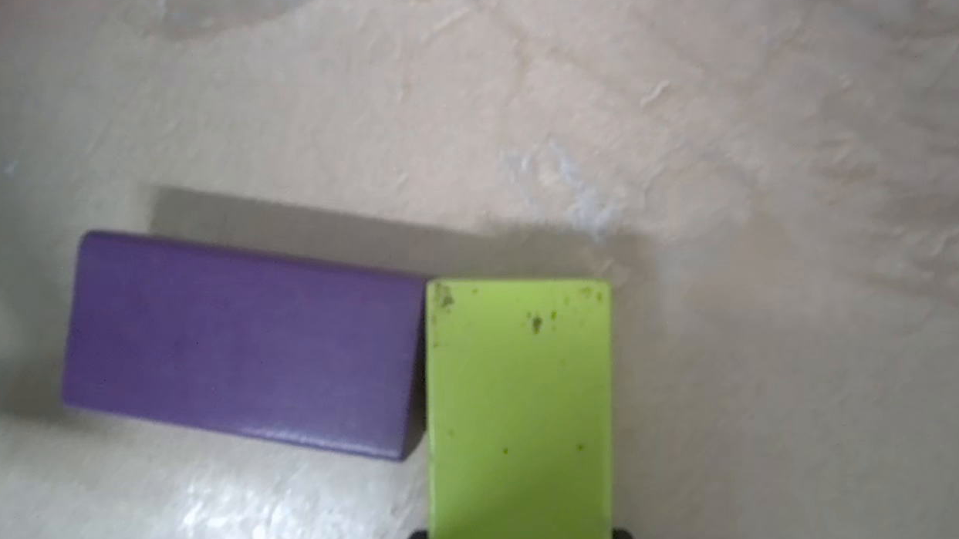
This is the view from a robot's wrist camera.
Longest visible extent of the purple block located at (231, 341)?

6.2 cm

